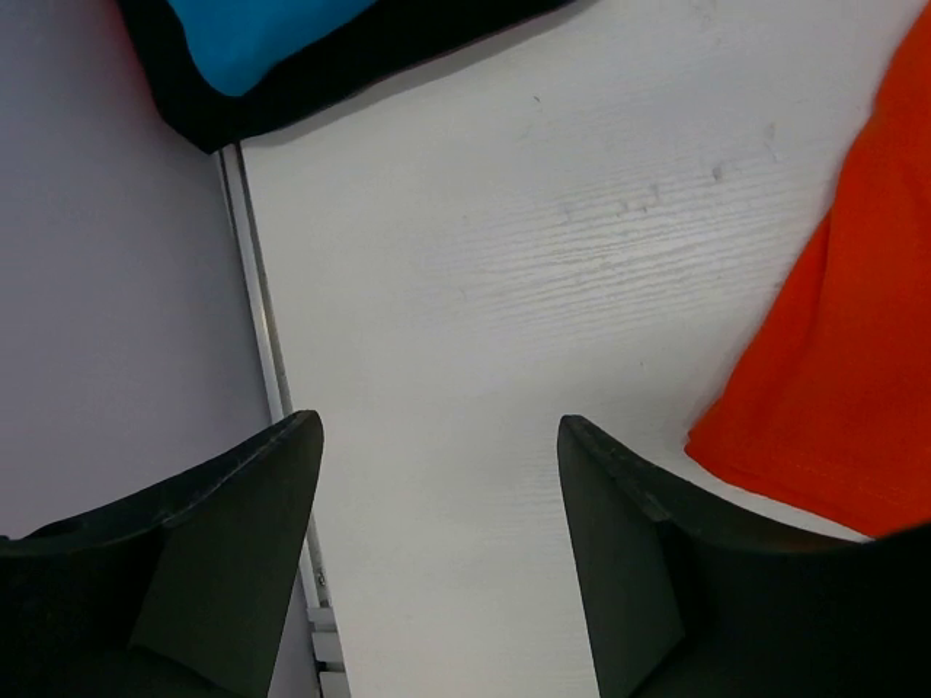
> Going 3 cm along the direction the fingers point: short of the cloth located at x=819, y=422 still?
Yes.
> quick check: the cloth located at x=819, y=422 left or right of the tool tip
Right.
